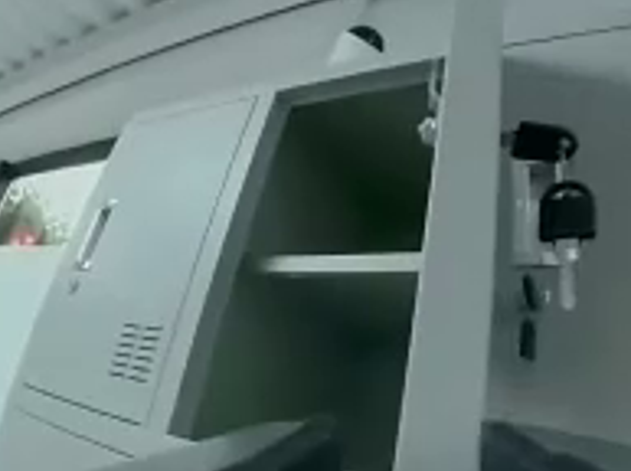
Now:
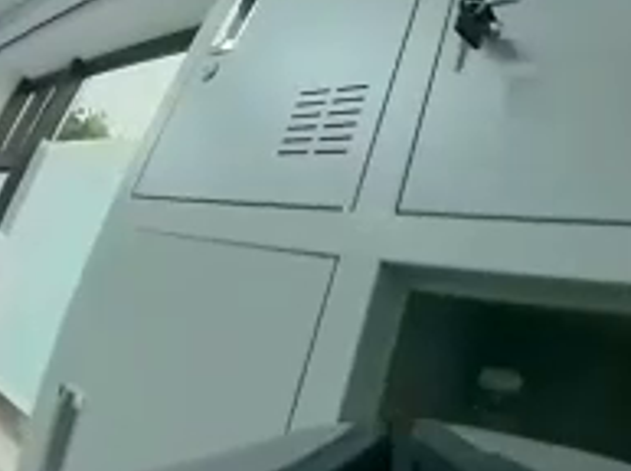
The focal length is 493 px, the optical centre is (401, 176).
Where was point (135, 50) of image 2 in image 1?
[58, 156]
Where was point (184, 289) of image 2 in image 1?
[58, 463]
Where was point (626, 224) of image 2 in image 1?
hidden
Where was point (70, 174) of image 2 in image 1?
out of view
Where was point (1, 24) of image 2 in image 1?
out of view
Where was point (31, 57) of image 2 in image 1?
out of view
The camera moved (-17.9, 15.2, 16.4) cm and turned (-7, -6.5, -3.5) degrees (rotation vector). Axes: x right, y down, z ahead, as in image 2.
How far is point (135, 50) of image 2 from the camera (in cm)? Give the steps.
In image 1: (58, 156)
Lens distortion: too large to triangulate
Depth by eye: about 250.1 cm
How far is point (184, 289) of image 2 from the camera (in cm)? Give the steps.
In image 1: (58, 463)
Lens distortion: too large to triangulate
Depth by eye: about 34.5 cm
